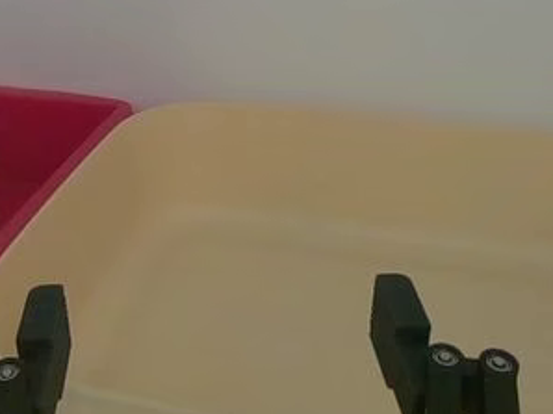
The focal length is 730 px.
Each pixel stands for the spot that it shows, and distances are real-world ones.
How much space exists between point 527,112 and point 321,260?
14.5 centimetres

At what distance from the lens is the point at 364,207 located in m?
0.463

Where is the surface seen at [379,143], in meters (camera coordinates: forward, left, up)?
(0.443, -0.060, 0.038)

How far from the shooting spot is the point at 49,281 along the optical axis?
1.098 feet

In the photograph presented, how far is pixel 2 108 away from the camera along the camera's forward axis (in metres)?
0.471

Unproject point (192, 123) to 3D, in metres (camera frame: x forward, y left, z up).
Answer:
(0.450, 0.053, 0.052)

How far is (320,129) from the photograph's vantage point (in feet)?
1.458

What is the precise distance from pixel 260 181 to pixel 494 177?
5.44 inches

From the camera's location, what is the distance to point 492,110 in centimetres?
43.3

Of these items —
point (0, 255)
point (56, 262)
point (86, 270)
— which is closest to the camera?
point (0, 255)

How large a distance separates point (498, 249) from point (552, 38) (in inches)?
5.02

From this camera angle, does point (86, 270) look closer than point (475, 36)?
Yes

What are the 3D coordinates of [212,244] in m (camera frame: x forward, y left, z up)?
(0.453, 0.040, -0.022)

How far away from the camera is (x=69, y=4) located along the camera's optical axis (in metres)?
0.451

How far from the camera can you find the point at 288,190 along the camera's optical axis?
46.5 cm

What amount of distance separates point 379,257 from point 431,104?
96 millimetres

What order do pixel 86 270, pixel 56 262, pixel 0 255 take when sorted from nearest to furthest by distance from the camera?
pixel 0 255
pixel 56 262
pixel 86 270

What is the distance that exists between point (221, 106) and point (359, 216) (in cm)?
10.9

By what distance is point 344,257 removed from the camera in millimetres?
454

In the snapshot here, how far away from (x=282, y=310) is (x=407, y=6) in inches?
7.28

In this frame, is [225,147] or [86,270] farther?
[225,147]

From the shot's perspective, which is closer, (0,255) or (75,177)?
(0,255)

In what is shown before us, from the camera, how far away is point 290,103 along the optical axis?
0.459 metres
